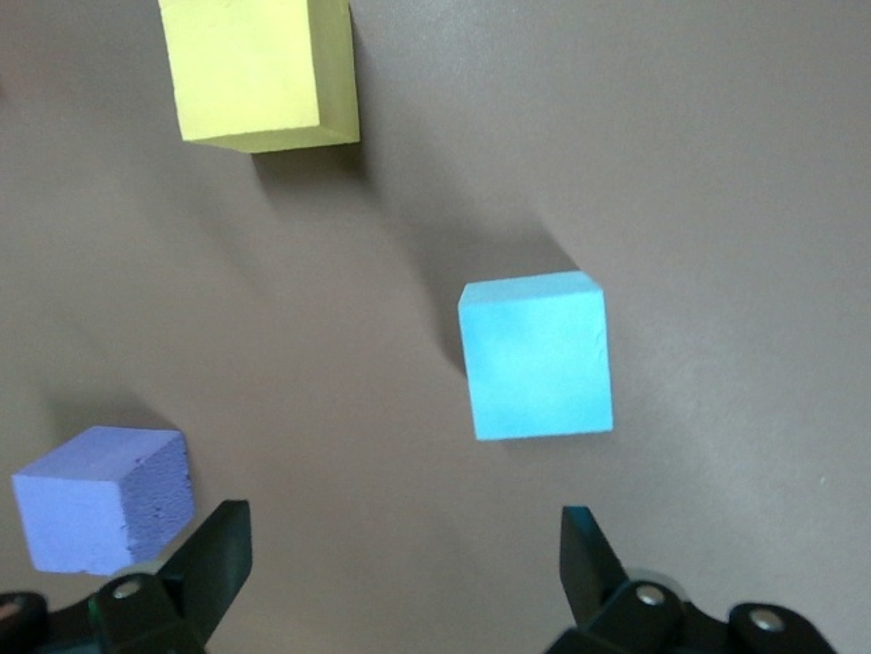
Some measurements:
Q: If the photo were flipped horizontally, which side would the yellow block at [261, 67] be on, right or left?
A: right
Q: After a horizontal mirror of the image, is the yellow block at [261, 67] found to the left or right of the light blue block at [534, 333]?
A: right
